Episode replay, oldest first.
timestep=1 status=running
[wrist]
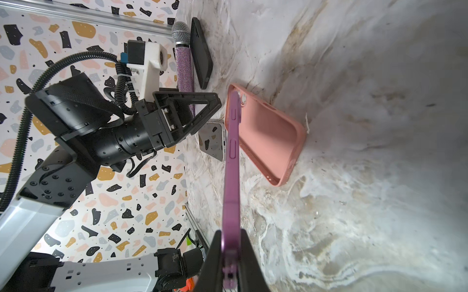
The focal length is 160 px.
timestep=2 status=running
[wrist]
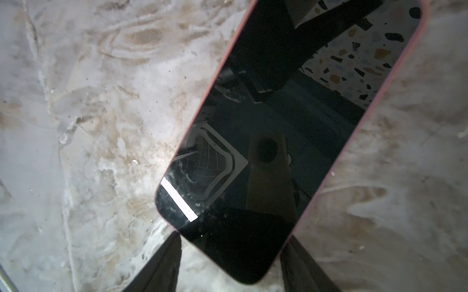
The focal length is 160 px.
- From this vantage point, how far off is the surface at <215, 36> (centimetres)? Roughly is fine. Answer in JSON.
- {"result_cm": 10}
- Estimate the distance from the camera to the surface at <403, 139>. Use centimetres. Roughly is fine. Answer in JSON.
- {"result_cm": 8}
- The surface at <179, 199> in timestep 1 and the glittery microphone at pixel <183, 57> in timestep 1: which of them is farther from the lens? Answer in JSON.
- {"result": "surface at <179, 199> in timestep 1"}
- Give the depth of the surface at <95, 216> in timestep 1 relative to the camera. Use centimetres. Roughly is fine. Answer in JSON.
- {"result_cm": 64}
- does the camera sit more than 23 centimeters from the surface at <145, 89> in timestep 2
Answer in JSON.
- {"result": false}
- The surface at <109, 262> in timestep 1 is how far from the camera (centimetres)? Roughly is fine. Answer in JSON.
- {"result_cm": 37}
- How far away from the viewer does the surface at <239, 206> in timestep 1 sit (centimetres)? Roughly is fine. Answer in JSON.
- {"result_cm": 8}
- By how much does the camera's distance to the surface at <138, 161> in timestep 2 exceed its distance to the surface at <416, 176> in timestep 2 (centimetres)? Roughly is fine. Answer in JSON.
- {"result_cm": 3}
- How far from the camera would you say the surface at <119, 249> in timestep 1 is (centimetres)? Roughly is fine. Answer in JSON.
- {"result_cm": 68}
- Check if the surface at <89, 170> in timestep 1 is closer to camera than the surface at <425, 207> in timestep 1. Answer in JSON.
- {"result": false}
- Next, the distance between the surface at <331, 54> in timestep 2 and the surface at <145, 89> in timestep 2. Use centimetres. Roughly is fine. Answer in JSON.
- {"result_cm": 11}
